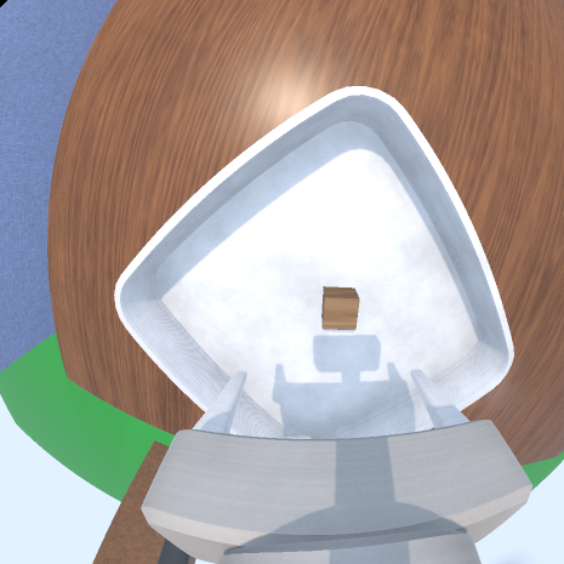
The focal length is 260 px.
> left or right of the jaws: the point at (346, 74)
right
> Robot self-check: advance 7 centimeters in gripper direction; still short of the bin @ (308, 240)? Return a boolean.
true
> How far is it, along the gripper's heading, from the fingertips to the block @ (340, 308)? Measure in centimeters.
about 6.9 centimeters
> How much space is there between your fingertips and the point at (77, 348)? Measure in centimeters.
about 37.1 centimeters
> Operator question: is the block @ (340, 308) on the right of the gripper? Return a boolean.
true
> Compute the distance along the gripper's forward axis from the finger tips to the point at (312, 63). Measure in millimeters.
about 99 millimeters
